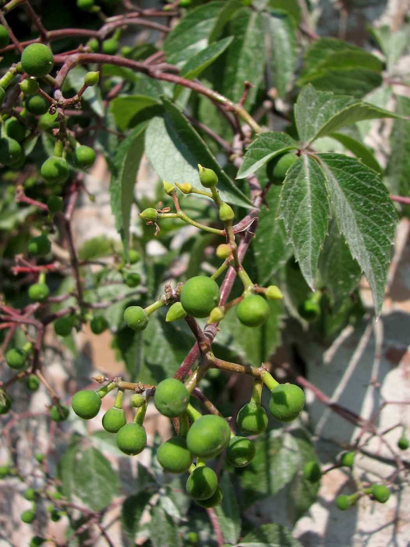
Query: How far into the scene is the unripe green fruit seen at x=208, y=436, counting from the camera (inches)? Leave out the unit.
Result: 3.4
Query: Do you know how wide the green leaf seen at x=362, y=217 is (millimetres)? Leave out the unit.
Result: 13
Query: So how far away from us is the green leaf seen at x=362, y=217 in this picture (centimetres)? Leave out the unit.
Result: 12.1
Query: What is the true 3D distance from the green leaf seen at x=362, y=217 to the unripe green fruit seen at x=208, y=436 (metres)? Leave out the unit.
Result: 0.062
